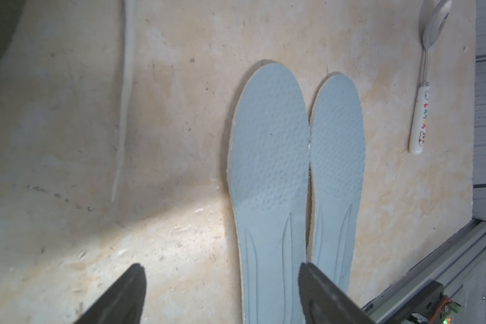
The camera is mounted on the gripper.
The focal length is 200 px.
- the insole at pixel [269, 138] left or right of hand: Right.
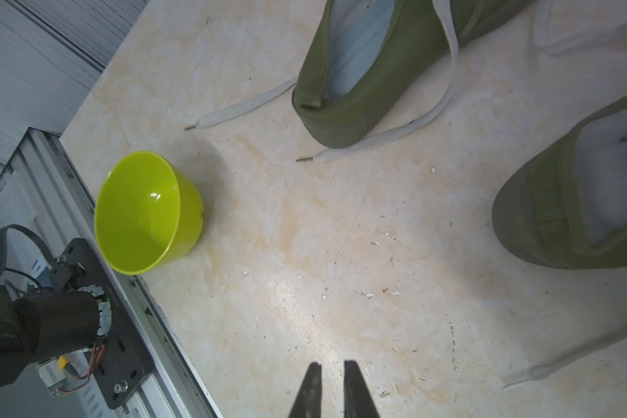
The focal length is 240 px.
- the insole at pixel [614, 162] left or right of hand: Right.
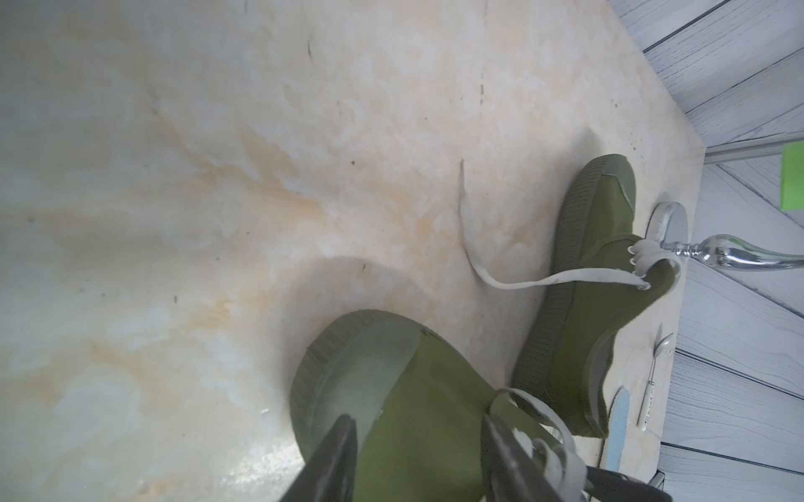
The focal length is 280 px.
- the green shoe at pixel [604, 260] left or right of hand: Right.
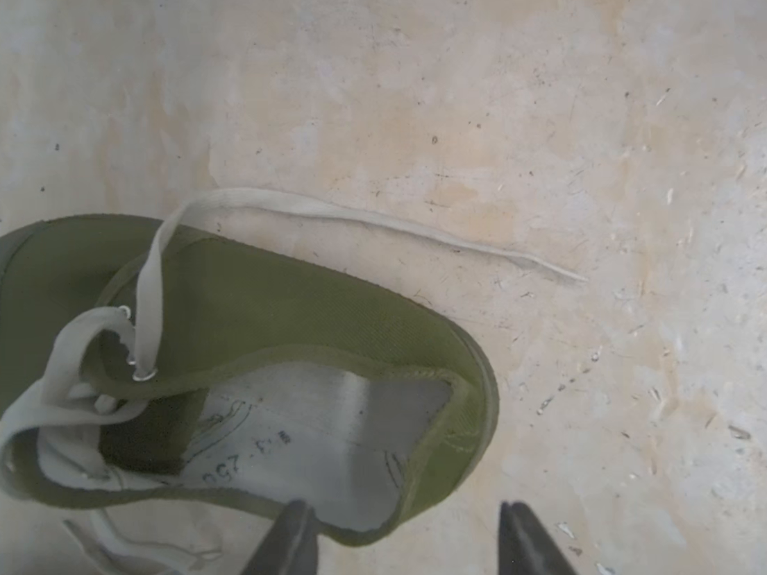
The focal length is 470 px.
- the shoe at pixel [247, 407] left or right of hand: Left.
